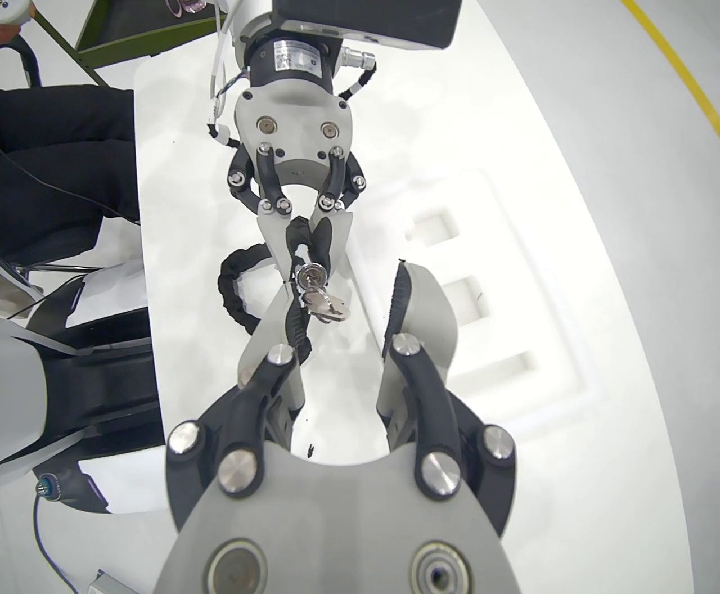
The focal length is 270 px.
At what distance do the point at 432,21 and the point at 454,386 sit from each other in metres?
0.291

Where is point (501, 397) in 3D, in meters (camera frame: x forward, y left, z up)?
(0.271, -0.163, -0.118)

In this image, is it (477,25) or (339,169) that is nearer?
(339,169)

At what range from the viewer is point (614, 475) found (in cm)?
26.9

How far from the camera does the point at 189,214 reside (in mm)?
378

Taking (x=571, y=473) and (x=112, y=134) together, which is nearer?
(x=571, y=473)

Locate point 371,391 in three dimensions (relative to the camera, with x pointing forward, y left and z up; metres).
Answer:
(0.316, -0.029, -0.126)

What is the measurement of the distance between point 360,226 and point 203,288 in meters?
0.224

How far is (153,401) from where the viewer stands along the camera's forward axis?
0.632 m

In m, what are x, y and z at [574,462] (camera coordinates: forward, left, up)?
(0.277, -0.261, -0.201)

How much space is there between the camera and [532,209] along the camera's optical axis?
325 mm

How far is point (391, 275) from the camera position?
302 millimetres

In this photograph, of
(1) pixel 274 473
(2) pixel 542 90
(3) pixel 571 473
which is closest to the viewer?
(1) pixel 274 473

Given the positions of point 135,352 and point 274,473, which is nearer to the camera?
point 274,473

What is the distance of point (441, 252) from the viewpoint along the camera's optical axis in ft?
0.996

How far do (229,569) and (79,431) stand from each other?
81.8 centimetres

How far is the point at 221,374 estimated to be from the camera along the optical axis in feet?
1.104

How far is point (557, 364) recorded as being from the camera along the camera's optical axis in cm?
27.2

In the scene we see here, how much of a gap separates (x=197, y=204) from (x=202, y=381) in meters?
0.243

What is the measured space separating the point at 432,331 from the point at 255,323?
28.7 cm

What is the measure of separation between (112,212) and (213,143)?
0.987 ft

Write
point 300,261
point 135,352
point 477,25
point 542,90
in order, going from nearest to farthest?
point 300,261 < point 477,25 < point 135,352 < point 542,90

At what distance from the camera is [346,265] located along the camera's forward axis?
0.341 meters
